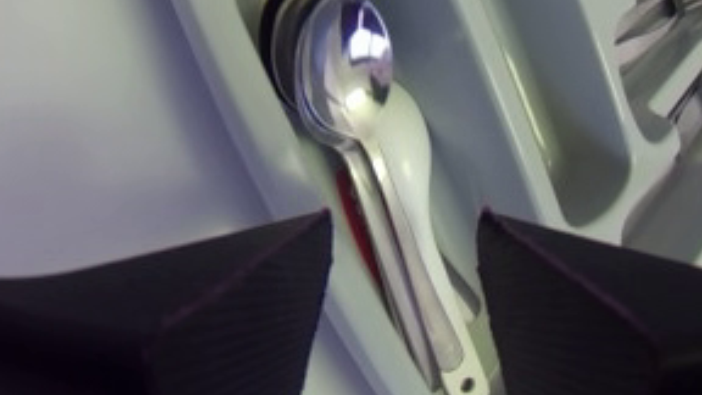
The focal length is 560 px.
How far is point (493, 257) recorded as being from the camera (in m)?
0.095

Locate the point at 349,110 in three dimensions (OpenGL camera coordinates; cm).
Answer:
(0.0, 2.3, -14.7)

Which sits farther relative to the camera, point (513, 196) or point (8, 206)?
point (513, 196)

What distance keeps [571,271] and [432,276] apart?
121mm

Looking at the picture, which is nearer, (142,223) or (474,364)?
(142,223)

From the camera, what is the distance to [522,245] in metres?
0.082

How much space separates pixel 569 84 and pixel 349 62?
9.0 cm

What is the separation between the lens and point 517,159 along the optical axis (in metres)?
0.161

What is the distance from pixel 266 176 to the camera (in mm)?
130

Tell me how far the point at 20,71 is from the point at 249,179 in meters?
0.072

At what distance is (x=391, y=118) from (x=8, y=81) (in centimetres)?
11.4

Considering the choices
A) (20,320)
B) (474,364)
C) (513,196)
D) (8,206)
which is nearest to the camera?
(20,320)

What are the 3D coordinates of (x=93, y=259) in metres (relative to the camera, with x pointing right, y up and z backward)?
(-0.069, -0.019, -0.138)

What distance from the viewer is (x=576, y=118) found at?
0.625 ft

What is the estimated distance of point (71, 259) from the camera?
0.135m

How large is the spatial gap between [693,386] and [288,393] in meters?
0.070

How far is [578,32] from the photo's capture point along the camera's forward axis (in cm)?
17.1

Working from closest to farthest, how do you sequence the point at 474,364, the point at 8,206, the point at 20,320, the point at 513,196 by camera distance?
the point at 20,320 → the point at 8,206 → the point at 513,196 → the point at 474,364

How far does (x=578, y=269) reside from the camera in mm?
66

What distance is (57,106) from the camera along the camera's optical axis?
131mm

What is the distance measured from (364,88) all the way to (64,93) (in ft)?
0.266

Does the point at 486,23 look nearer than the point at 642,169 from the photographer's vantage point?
Yes

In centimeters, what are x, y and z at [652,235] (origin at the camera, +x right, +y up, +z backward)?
(14.3, -2.4, -24.0)
